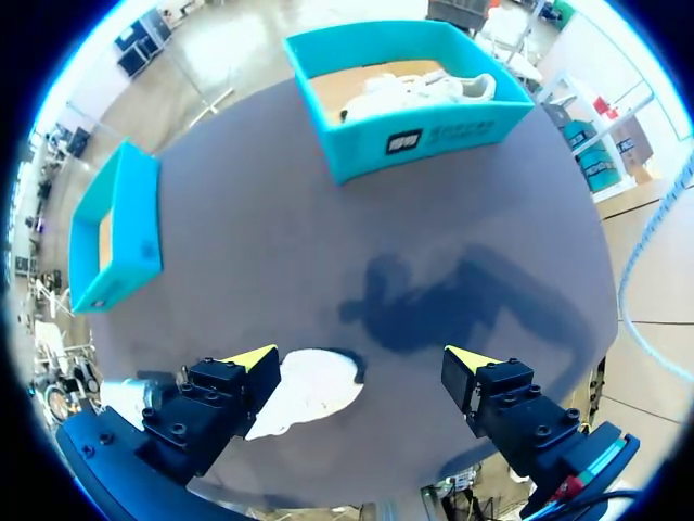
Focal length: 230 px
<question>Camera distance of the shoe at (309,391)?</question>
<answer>In this image, the depth of the shoe at (309,391) is roughly 25.4 cm.</answer>
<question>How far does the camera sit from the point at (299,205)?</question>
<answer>The distance between the lens and the point at (299,205) is 35.5 cm.</answer>
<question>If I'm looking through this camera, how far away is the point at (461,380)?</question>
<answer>Along the camera's viewing axis, the point at (461,380) is 8.4 cm out.</answer>
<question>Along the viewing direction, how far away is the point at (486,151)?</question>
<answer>From the lens, the point at (486,151) is about 37.0 cm away.</answer>
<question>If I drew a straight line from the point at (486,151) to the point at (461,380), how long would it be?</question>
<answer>The real-world distance between the point at (486,151) and the point at (461,380) is approximately 45.2 cm.</answer>
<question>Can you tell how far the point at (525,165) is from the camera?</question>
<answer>Seen from the camera, the point at (525,165) lies at a depth of 37.0 cm.</answer>
